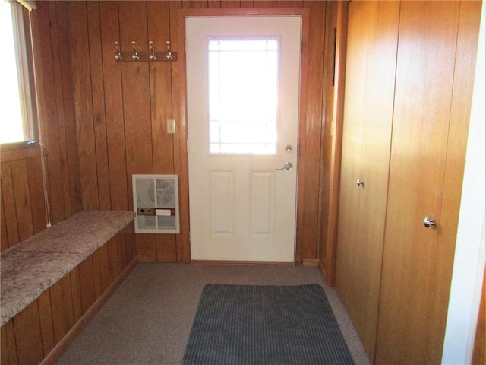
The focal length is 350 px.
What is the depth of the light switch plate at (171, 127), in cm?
291.2
